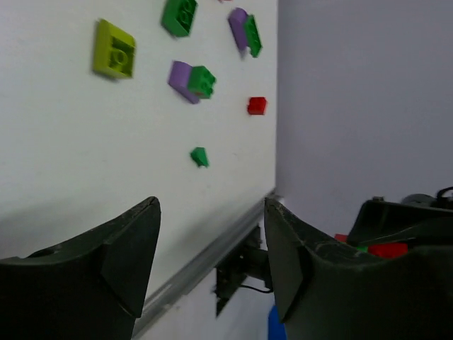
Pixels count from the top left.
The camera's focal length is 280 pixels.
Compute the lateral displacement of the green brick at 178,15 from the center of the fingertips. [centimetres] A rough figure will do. left: 5 cm
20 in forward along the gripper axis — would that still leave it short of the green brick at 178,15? no
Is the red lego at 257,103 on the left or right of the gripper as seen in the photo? right
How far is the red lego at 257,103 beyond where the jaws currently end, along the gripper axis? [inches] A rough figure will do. around 15 in
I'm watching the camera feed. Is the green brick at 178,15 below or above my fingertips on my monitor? above
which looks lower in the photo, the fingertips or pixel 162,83 the fingertips
